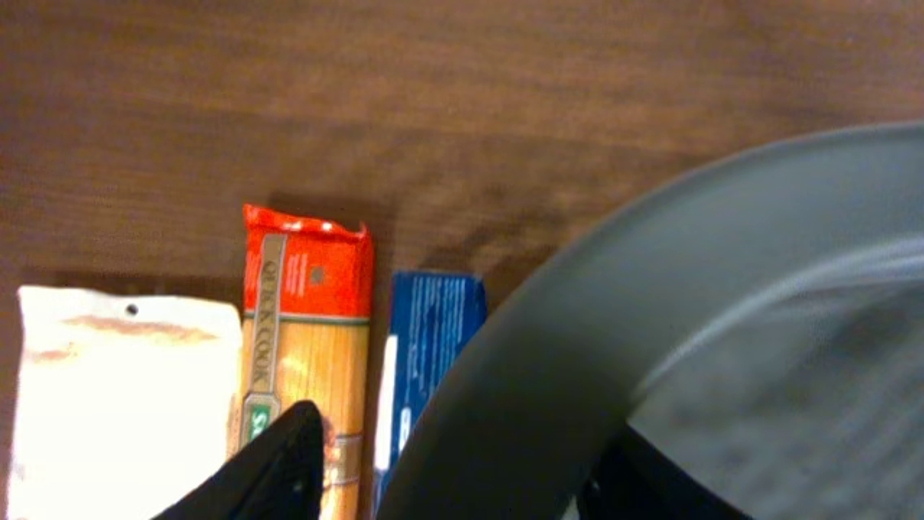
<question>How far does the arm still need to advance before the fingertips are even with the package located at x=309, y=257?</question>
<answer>20.8 cm</answer>
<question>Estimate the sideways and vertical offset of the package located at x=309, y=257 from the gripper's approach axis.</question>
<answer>10.1 cm to the left and 6.3 cm down</answer>
